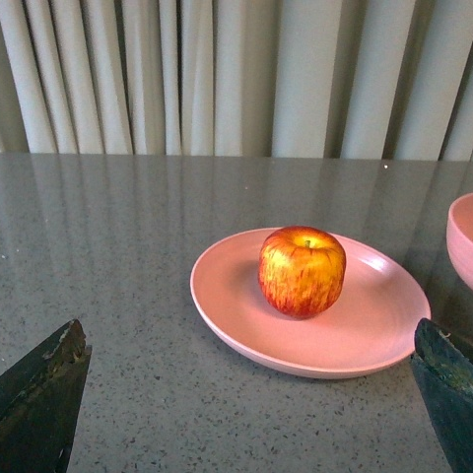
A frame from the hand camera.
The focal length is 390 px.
**Question:** The apple @ 302,271 needs to end up where the plate @ 357,329 is; how far left/right, up/down and forward/back should it go by the camera's axes? Measure in mm.
**Answer:** right 51 millimetres, down 49 millimetres, forward 25 millimetres

**Question:** Is the 30 millimetres finger gap wide enough to fit the apple?
**Answer:** nope

